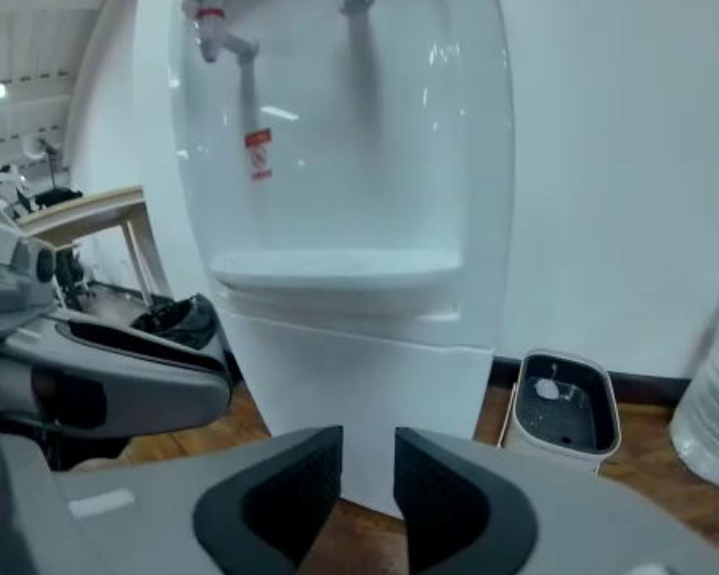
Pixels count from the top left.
Determine whether the point at (170, 169) or the point at (191, 127) is closer to the camera. Reply in plain English. -> Out of the point at (170, 169) and the point at (191, 127), closest to the camera is the point at (191, 127).
depth of the point at (296, 110)
In millimetres, please. Reply in plain English. -> Measured from the camera, the point at (296, 110) is 171 millimeters away.
Depth of the point at (193, 395) from the viewer in millimetres? Reply in plain English. -> The depth at the point at (193, 395) is 80 millimeters.
Tell me if the point at (182, 336) is farther away than the point at (161, 219). Write 1 for yes and 0 for no. -> 0
i need the depth for the point at (333, 367)
In millimetres, please. Reply in plain English. -> The range from the camera to the point at (333, 367) is 215 millimeters.
